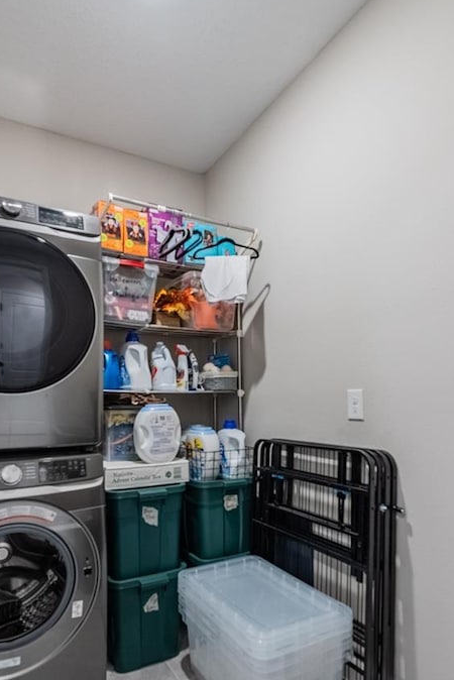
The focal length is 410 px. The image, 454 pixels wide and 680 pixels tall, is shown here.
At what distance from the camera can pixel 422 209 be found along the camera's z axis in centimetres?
153

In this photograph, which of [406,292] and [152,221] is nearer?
[406,292]

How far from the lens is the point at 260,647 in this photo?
3.93 feet

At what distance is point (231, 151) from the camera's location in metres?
2.68

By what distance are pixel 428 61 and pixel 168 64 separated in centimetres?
113

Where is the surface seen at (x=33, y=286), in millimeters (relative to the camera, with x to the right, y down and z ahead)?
(-714, -192, 1507)

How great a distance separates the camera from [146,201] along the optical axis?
2.73m

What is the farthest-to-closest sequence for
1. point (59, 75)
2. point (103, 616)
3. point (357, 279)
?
1. point (59, 75)
2. point (357, 279)
3. point (103, 616)

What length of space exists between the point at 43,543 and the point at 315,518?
1.06 meters

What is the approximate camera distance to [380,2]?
5.76ft

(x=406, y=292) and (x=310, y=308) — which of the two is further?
(x=310, y=308)

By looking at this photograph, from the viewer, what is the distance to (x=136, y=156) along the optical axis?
2.71 m

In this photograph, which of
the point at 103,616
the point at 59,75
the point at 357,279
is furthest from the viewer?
the point at 59,75

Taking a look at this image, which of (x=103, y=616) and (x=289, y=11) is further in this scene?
(x=289, y=11)

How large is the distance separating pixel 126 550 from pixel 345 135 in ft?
6.50

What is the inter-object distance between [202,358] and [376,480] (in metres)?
1.52

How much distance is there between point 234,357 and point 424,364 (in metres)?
1.25

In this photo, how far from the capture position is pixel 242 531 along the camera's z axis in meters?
1.94

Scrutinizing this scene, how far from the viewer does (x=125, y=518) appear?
1.66m

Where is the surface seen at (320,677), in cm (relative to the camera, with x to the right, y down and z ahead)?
(32, 115, 130)

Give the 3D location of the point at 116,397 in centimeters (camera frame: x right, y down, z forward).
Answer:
(-60, 32, 218)

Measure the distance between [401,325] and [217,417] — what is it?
1397 mm

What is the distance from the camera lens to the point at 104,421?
6.41ft
